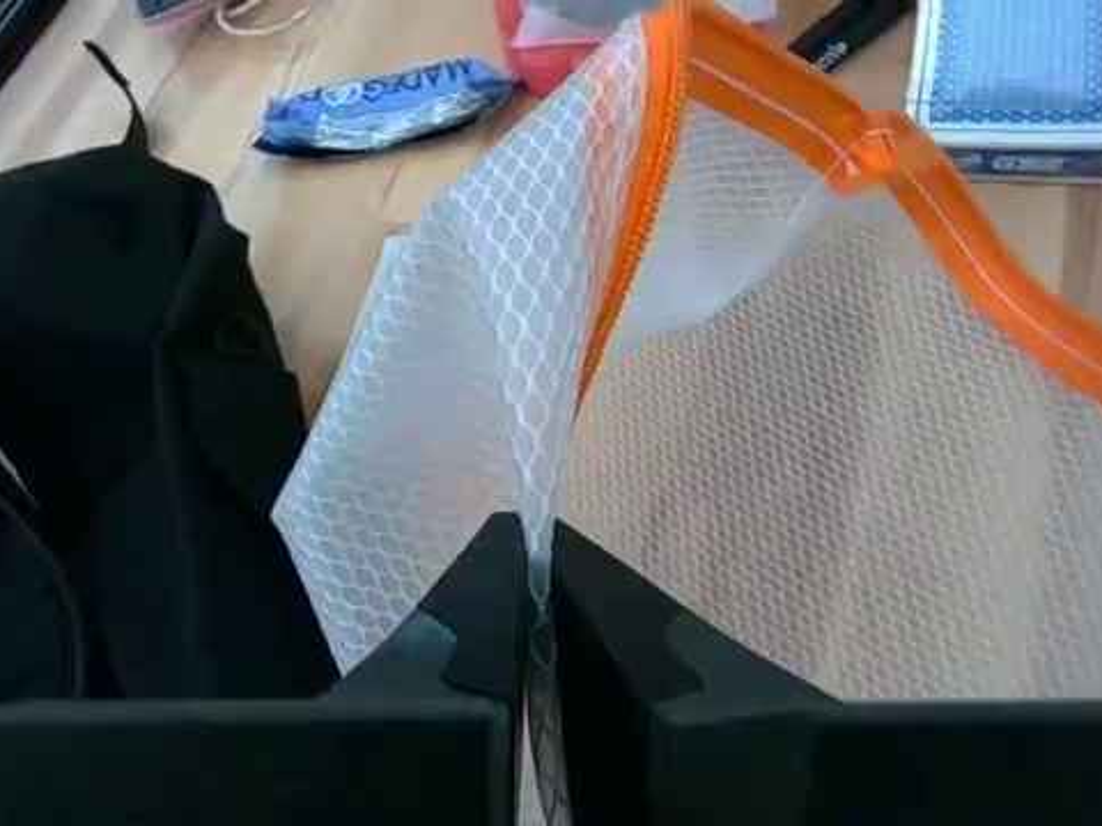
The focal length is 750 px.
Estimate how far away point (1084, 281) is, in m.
0.23
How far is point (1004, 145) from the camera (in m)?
0.25
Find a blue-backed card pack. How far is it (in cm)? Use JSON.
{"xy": [1025, 65], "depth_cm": 25.5}
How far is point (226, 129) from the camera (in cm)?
39.8
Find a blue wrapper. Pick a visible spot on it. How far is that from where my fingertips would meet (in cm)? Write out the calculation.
Where the fingertips would meet: pixel (531, 549), depth ≈ 11.0 cm
Blue wrapper: pixel (361, 115), depth ≈ 35.7 cm
Ahead = object depth - fingertip depth = 35.7 - 11.0 = 24.7 cm
Right of the fingertips ≈ -5.9 cm
Down from the fingertips ≈ -16.6 cm
Distance = √(ahead² + right² + down²) = √(24.7² + (-5.9)² + (-16.6)²) = 30.3 cm
